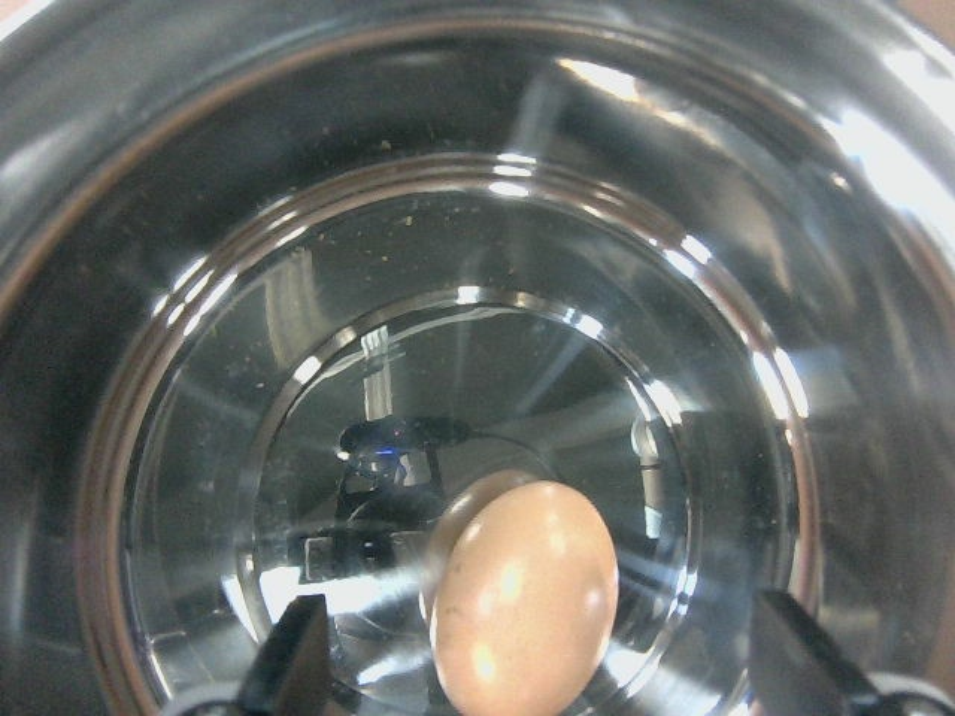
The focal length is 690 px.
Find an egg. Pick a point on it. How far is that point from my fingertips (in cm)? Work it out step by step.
Where the fingertips would meet: at (534, 608), depth ≈ 16.0 cm
Egg: at (525, 597), depth ≈ 16.3 cm
Forward = object depth − fingertip depth = 16.3 − 16.0 = 0.3 cm
Right of the fingertips ≈ -0.2 cm
Down from the fingertips ≈ -0.1 cm
Distance = √(forward² + right² + down²) = √(0.3² + (-0.2)² + (-0.1)²) = 0.4 cm
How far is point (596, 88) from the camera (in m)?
0.147
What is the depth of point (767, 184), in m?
0.157
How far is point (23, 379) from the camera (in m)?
0.129
